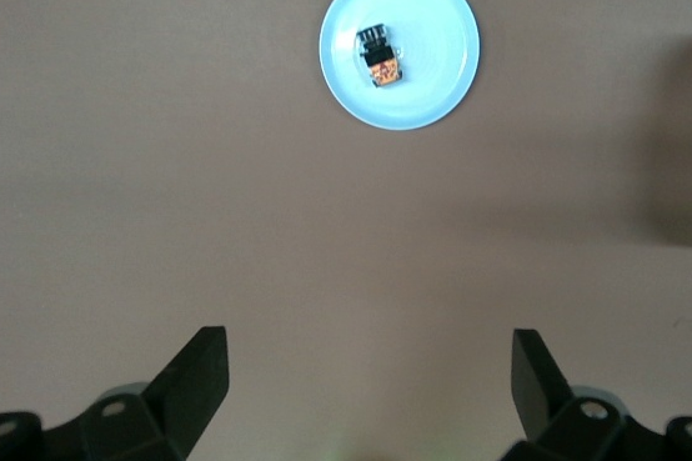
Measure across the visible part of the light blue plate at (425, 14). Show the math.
Physical span ≈ 18.5 cm
Opposite edges: (320, 47), (479, 47)
Span in the image = 479 - 320 = 159 px
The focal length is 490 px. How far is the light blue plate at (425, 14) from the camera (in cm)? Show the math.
Depth = focal length * physical span / span in the image = 490 * 18.5 / 159 = 57.0 cm
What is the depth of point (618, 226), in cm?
60.8
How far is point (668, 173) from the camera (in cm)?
59.1
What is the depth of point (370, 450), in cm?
69.2
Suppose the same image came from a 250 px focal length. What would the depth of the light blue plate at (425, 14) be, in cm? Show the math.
Depth = focal length * physical span / span in the image = 250 * 18.5 / 159 = 29.1 cm
